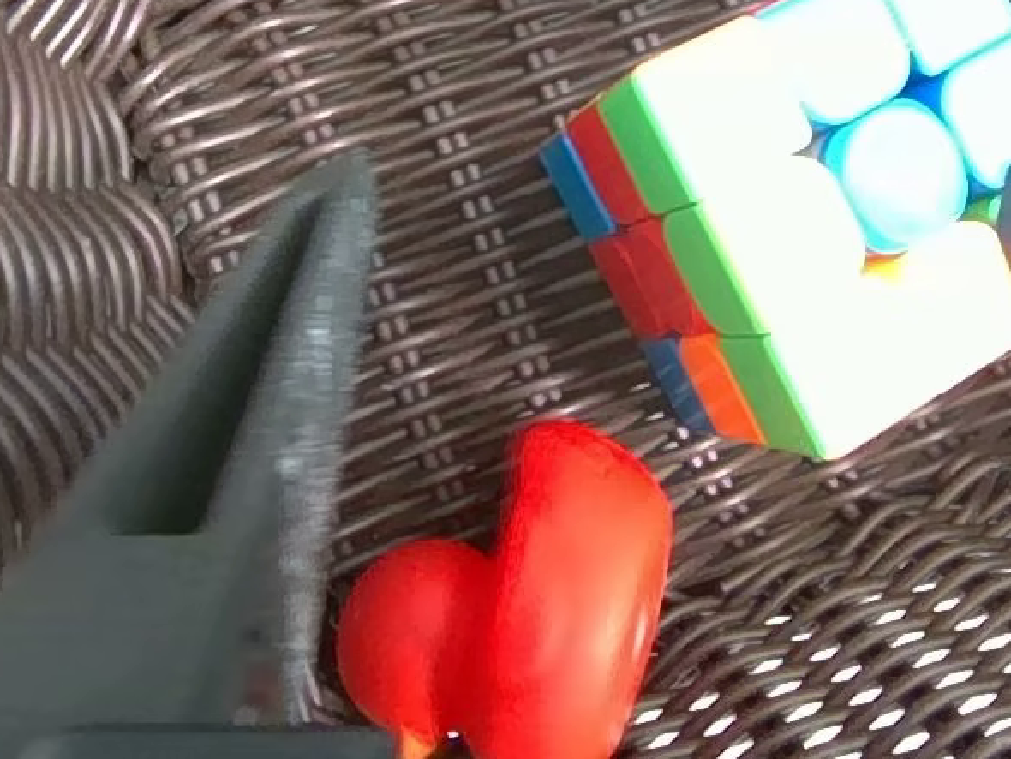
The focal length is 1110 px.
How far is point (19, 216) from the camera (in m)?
0.14
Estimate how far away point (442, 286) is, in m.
0.19
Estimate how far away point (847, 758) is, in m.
0.15
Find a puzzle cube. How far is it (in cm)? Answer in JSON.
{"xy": [785, 161], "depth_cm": 14.4}
